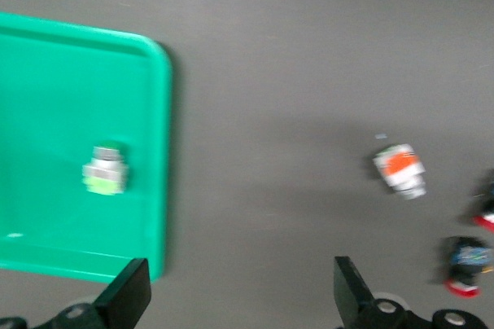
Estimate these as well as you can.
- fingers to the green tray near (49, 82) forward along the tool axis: 224 mm.
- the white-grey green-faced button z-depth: 378 mm.
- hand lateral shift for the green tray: Left 247 mm.
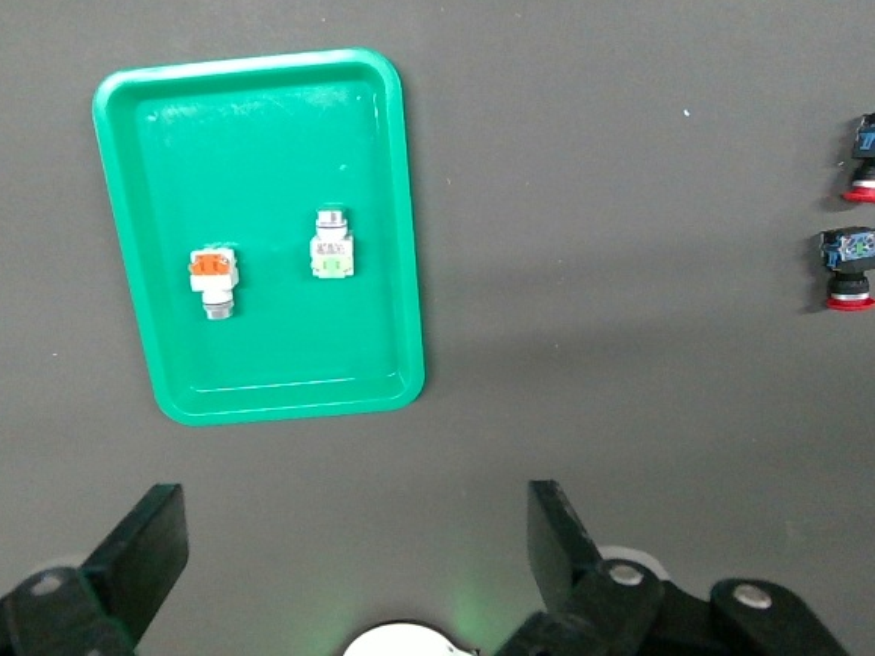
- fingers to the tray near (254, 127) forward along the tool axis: 376 mm.
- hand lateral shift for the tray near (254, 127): Left 117 mm.
